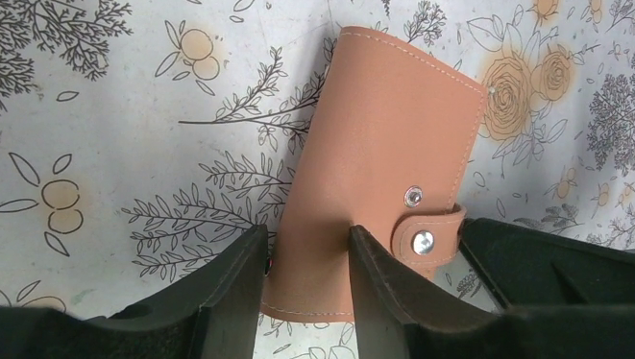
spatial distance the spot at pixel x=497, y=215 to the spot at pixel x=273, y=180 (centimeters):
13
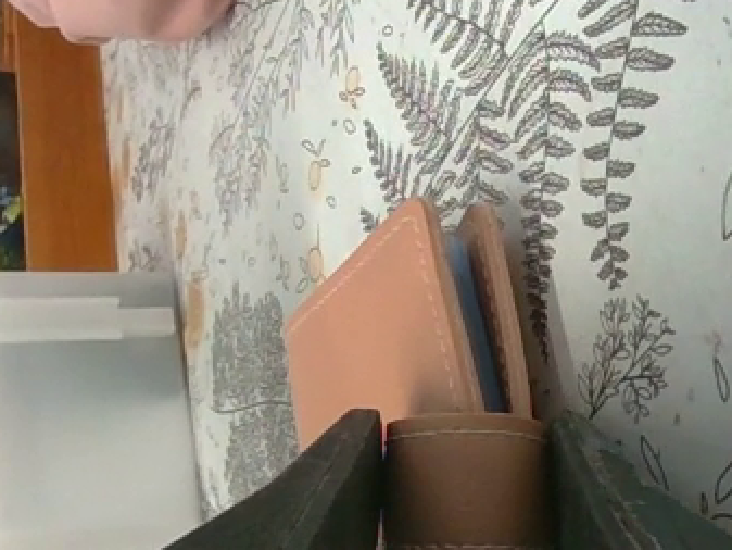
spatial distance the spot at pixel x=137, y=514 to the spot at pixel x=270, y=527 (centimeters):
29
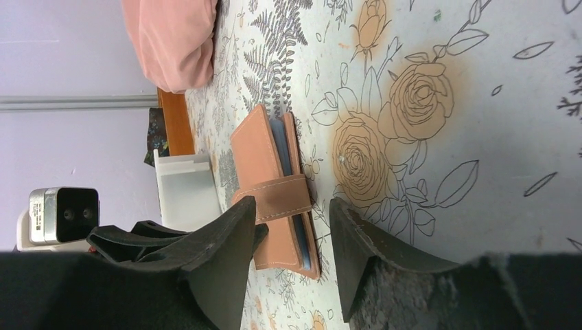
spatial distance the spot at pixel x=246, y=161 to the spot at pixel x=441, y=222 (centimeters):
14
